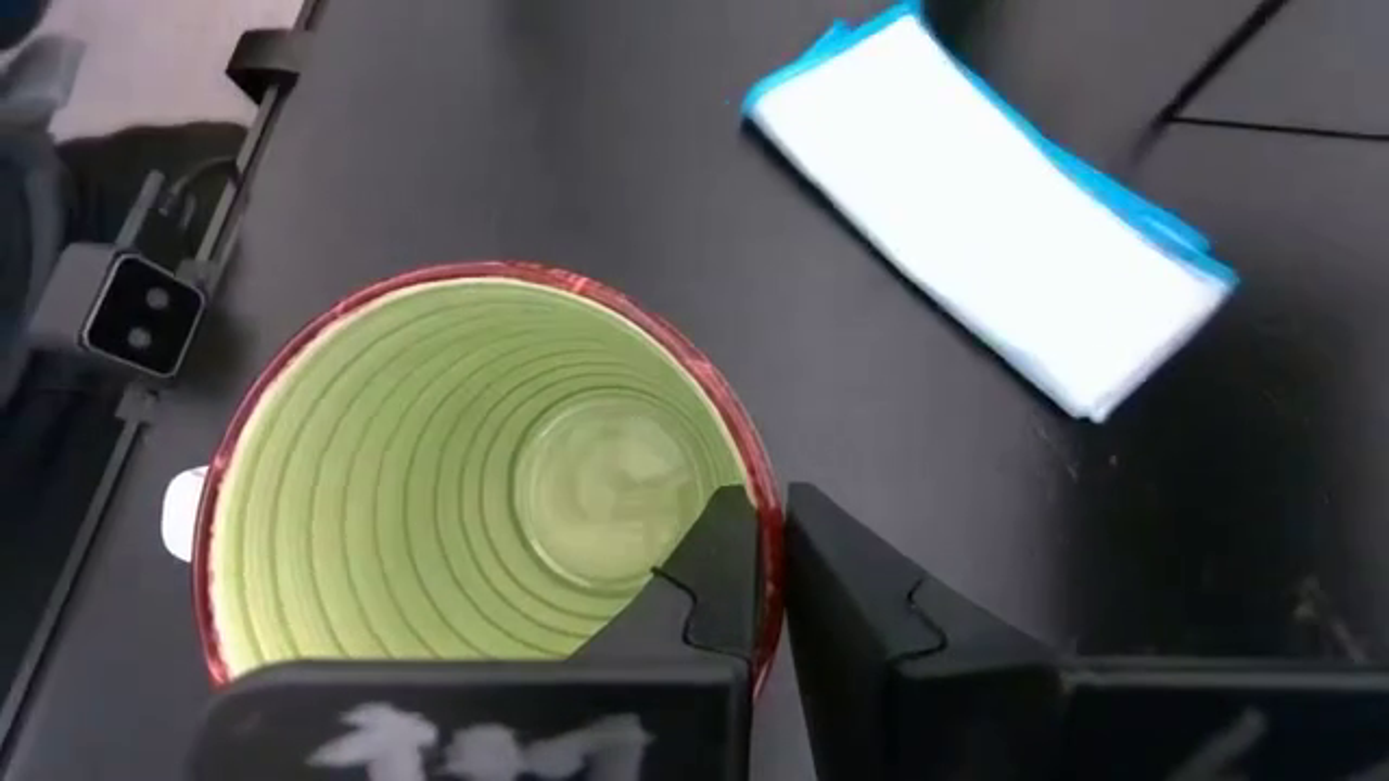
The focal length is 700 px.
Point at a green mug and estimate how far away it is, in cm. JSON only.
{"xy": [489, 432], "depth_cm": 14.9}
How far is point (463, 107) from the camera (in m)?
0.355
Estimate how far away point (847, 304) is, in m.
0.314
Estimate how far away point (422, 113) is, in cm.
35.5
